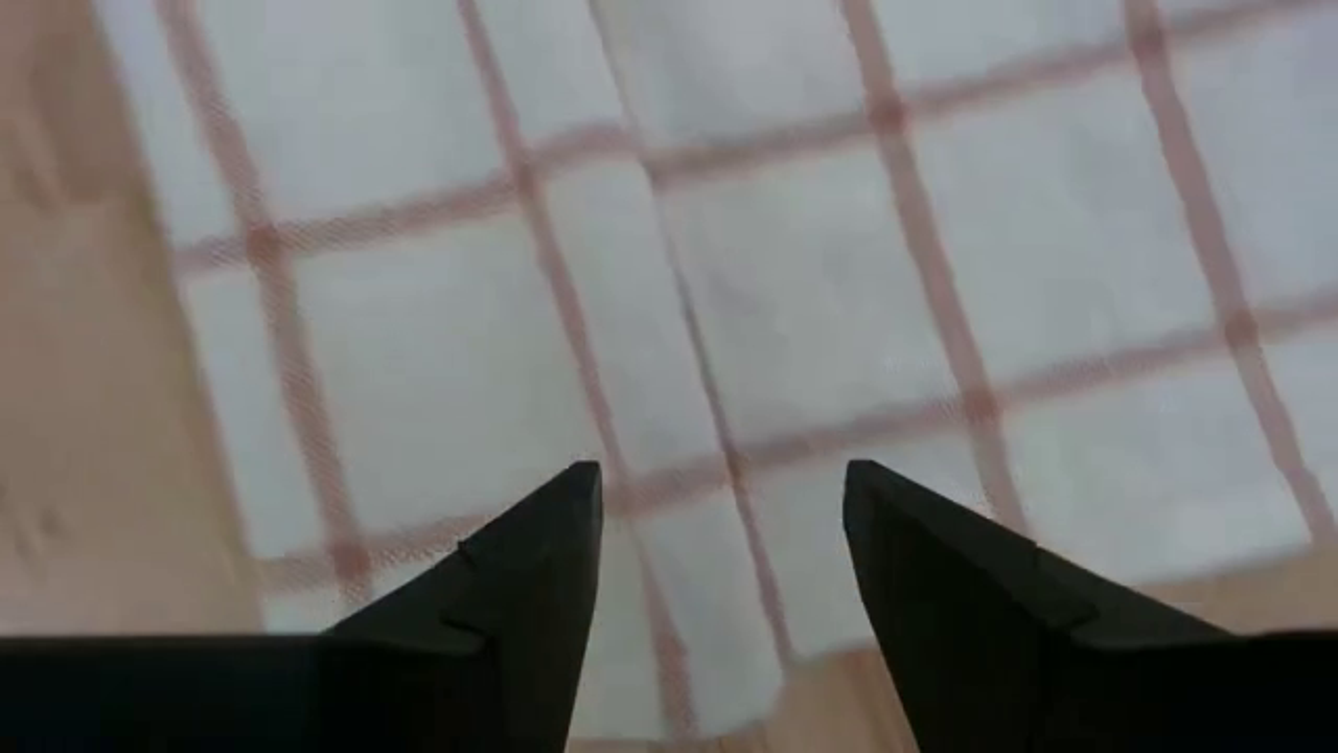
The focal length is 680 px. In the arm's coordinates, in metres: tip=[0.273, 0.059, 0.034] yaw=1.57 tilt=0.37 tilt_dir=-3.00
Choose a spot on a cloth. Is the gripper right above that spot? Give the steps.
Cloth: at (578, 229)
Where the gripper would land: (723, 463)
Offset right in the picture ≈ -0.033 m
Offset up in the picture ≈ 0.053 m
Picture right, in the arm's axes = (cos(yaw), sin(yaw)) = (cos(1.57), sin(1.57)) = (0.001, 1.000)
Picture up, in the arm's axes = (-sin(yaw), cos(yaw)) = (-1.000, 0.001)
Move = offset right * picture right + offset up * picture up = -0.033 * (0.001, 1.000) + 0.053 * (-1.000, 0.001) = (-0.053, -0.033) m
Goal = tip + move = (0.273, 0.059) + (-0.053, -0.033) = (0.220, 0.026) m
Distance to move = sqrt((-0.053)^2 + (-0.033)^2) = 0.062 m
Lined up (within 0.02 m)? 0.062 >= 0.02, so no
